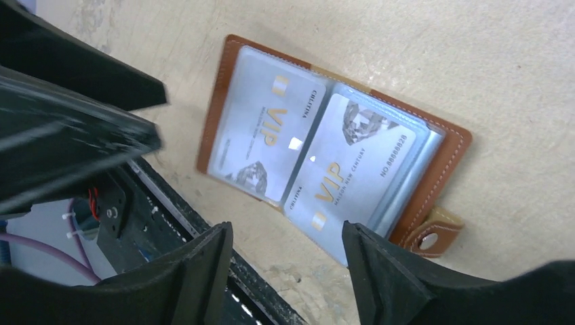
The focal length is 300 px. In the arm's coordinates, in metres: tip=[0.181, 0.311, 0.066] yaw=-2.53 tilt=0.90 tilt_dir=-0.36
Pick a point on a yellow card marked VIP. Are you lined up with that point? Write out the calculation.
Yellow card marked VIP: pixel (280, 82)
Where the gripper would land, going straight down: (327, 203)
Offset right in the image: about -0.030 m
Offset up in the image: about 0.074 m
Image right, in the arm's axes = (cos(yaw), sin(yaw)) = (cos(-2.53), sin(-2.53)) = (-0.819, -0.574)
Image up, in the arm's axes = (-sin(yaw), cos(yaw)) = (0.574, -0.819)
Move = offset right * image right + offset up * image up = -0.030 * (-0.819, -0.574) + 0.074 * (0.574, -0.819) = (0.067, -0.043) m
Target = tip + move = (0.181, 0.311) + (0.067, -0.043) = (0.248, 0.268) m
Length of the move = sqrt(0.067^2 + (-0.043)^2) = 0.080 m
Lined up (within 0.02 m)? 0.080 >= 0.02, so no
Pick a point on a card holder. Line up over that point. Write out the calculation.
Card holder: pixel (238, 125)
Where the gripper would land, going straight down: (327, 203)
Offset right in the image: about -0.062 m
Offset up in the image: about 0.049 m
Image right, in the arm's axes = (cos(yaw), sin(yaw)) = (cos(-2.53), sin(-2.53)) = (-0.819, -0.574)
Image up, in the arm's axes = (-sin(yaw), cos(yaw)) = (0.574, -0.819)
Move = offset right * image right + offset up * image up = -0.062 * (-0.819, -0.574) + 0.049 * (0.574, -0.819) = (0.079, -0.005) m
Target = tip + move = (0.181, 0.311) + (0.079, -0.005) = (0.260, 0.306) m
Length of the move = sqrt(0.079^2 + (-0.005)^2) = 0.079 m
Lined up before moving (within 0.02 m)? 0.079 >= 0.02, so no
